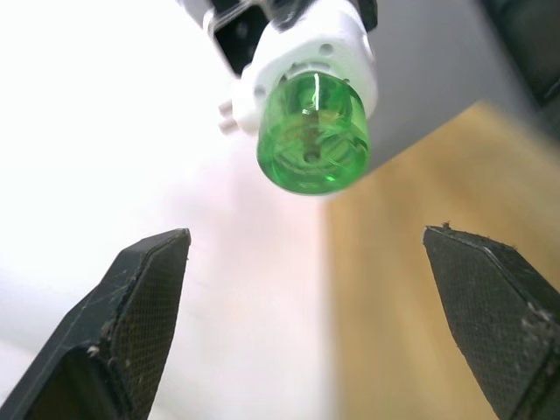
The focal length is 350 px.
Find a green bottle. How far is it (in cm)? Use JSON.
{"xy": [313, 146], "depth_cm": 12.9}
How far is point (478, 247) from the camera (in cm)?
7.6
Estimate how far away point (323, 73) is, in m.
0.137
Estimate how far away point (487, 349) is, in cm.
7.3
